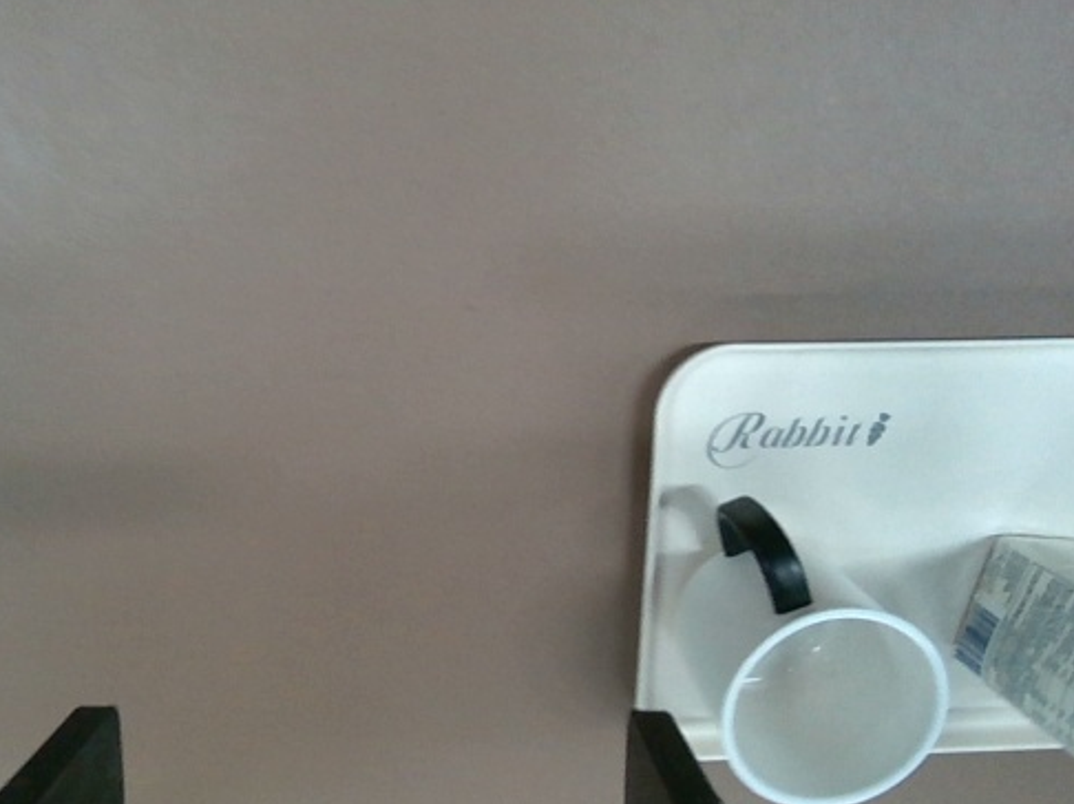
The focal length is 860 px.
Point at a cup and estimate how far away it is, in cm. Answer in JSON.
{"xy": [829, 690], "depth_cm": 41.7}
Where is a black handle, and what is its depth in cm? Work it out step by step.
Position in the image: (745, 524)
Edges: (722, 503), (807, 605)
Size in the image = √((807 - 722)² + (605 - 503)²) = 133 px
Actual size ≈ 5.4 cm
Distance from the camera = focal length · actual size / size in the image = 860 · 5.4 / 133 = 34.9 cm
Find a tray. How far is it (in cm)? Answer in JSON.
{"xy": [893, 456], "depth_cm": 41.1}
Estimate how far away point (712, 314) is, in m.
0.391
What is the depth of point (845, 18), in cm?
35.8
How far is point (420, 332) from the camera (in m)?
0.390
